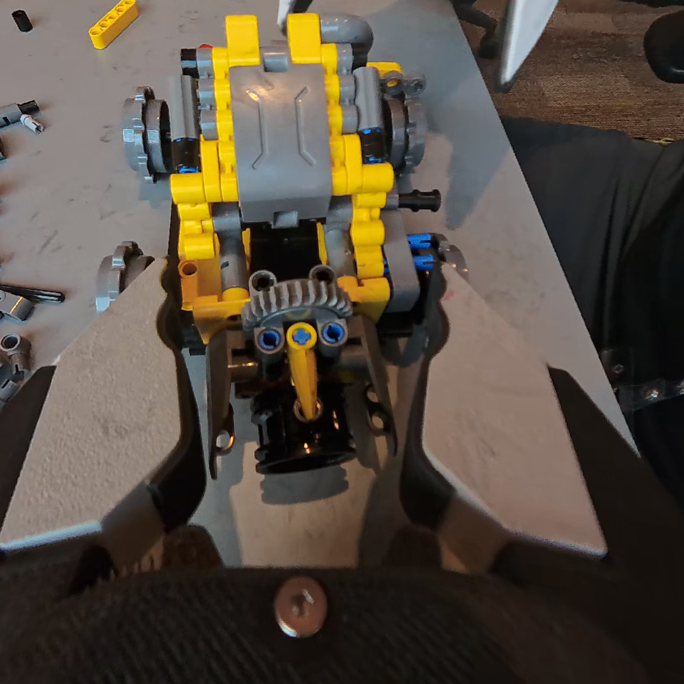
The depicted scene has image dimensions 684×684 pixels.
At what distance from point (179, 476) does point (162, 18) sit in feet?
0.937

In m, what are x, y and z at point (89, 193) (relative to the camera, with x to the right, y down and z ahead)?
(-0.119, -0.069, 0.188)

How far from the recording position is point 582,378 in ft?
0.614

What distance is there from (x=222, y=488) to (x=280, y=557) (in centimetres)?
2.9

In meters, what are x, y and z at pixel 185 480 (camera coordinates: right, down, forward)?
(-0.026, 0.022, 0.072)

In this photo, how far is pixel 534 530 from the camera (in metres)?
0.067

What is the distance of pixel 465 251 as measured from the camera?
0.202 metres

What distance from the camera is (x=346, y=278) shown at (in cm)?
12.5

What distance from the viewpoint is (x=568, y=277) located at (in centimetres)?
33.4

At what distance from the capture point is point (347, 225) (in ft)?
0.426

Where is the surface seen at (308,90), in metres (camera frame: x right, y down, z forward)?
(-0.009, -0.066, 0.107)

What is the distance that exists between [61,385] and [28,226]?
0.468 ft

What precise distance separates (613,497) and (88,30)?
1.042ft

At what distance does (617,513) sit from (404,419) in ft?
0.339

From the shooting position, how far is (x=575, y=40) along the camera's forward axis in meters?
1.382

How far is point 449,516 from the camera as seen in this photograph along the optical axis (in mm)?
72

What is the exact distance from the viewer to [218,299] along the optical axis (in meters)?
0.124

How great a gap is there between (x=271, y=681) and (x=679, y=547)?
0.056 meters
